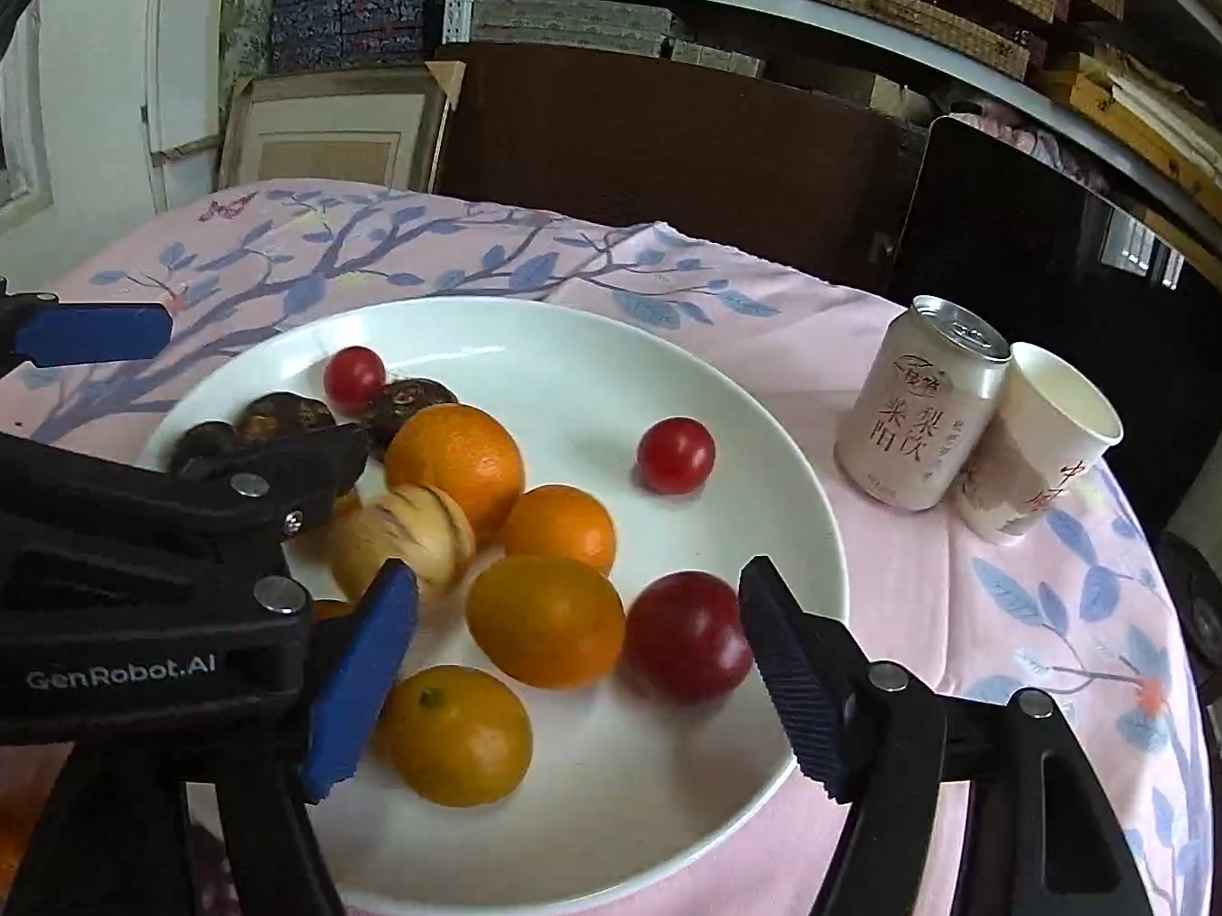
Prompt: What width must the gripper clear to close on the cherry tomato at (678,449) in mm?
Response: 30 mm

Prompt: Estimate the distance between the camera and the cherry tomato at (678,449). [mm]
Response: 206 mm

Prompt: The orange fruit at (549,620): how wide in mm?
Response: 39 mm

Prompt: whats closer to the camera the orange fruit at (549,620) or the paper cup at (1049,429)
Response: the orange fruit

